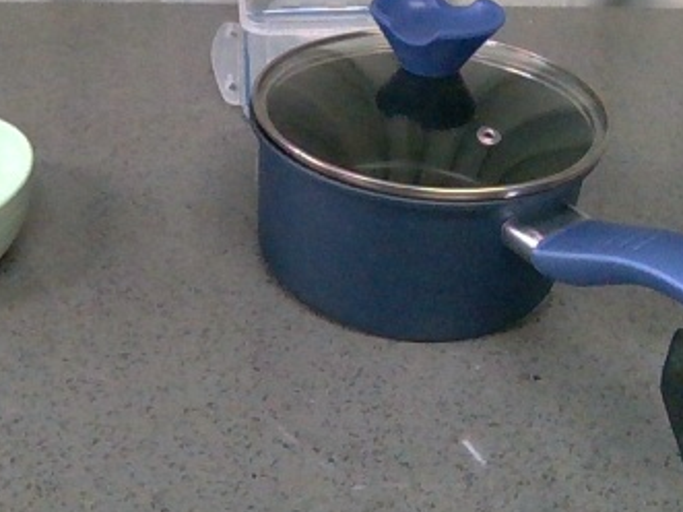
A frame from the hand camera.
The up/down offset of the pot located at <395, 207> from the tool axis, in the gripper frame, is 11 centimeters down.
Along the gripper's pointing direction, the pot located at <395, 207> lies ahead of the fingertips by 20 centimeters.
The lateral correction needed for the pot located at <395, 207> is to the right.
